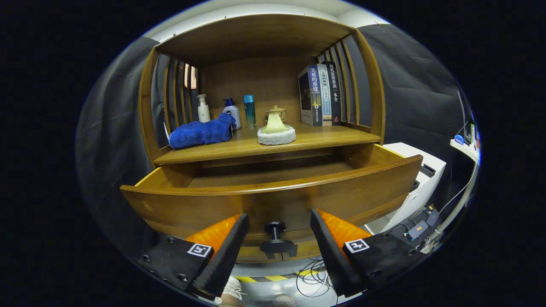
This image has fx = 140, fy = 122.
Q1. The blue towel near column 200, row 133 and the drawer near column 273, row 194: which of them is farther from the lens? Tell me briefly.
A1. the blue towel

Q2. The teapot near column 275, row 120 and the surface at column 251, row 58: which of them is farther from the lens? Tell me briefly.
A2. the surface at column 251, row 58

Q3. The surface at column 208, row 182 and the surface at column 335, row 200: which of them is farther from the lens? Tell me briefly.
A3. the surface at column 208, row 182

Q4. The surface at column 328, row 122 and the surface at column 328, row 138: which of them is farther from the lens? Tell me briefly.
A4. the surface at column 328, row 122

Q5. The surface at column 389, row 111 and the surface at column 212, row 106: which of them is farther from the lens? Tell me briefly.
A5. the surface at column 389, row 111

